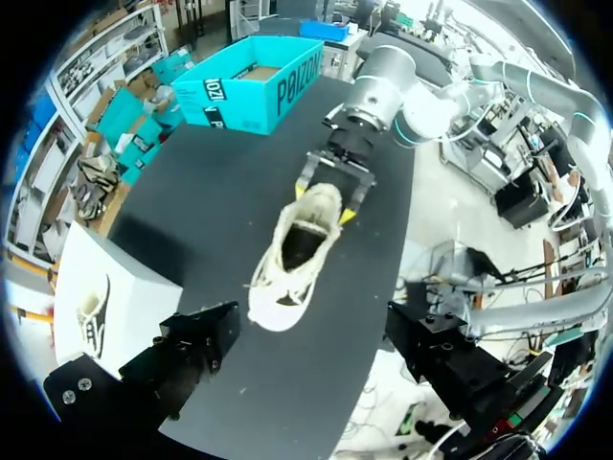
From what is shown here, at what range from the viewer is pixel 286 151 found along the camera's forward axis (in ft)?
1.435

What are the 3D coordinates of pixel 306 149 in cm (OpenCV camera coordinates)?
(-1.1, -20.3, 44.7)

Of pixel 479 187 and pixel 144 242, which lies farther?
pixel 479 187

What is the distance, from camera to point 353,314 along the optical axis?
33.7 cm

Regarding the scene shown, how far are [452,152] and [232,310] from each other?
7.090 ft

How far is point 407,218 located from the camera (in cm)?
41.9

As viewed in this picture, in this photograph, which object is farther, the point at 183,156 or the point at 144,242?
the point at 183,156

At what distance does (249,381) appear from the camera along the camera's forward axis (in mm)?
274

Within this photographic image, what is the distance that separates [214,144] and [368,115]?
0.364 m

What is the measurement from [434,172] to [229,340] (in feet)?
6.111

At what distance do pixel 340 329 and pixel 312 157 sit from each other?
310 millimetres

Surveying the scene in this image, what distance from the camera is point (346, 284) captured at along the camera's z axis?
0.354m

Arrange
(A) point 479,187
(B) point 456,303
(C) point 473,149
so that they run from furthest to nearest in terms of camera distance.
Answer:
(A) point 479,187, (C) point 473,149, (B) point 456,303

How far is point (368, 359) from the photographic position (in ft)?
1.023

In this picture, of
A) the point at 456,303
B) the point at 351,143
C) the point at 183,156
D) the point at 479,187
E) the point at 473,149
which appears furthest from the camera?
the point at 479,187

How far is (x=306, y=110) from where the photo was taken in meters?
0.497

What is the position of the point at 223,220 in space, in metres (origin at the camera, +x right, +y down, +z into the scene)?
(-0.170, -0.028, 0.366)

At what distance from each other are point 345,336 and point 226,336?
290 mm

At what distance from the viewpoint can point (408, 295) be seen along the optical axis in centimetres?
99.0

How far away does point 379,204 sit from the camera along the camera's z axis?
419 millimetres

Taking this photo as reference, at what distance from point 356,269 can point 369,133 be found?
0.242m

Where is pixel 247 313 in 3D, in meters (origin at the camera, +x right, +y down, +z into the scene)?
(-0.109, 0.134, 0.316)

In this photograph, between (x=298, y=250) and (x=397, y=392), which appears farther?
(x=397, y=392)
